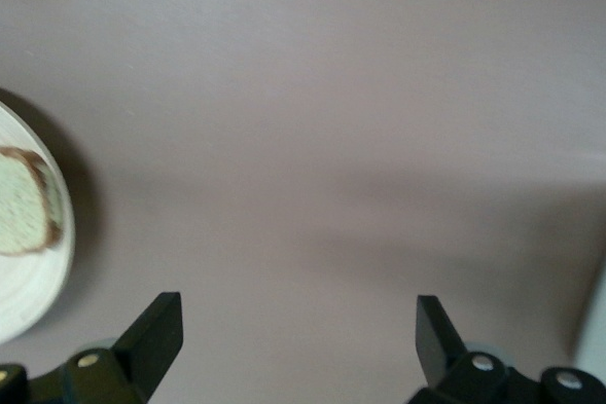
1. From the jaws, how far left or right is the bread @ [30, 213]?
Left 27.4cm.
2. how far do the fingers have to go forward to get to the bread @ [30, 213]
Approx. 21.7cm.
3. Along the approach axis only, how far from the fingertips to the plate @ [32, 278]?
Approx. 26.3cm.
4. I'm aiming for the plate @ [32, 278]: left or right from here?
Left.
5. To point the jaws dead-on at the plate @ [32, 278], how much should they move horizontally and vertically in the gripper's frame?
Left 31.3cm; down 10.2cm.
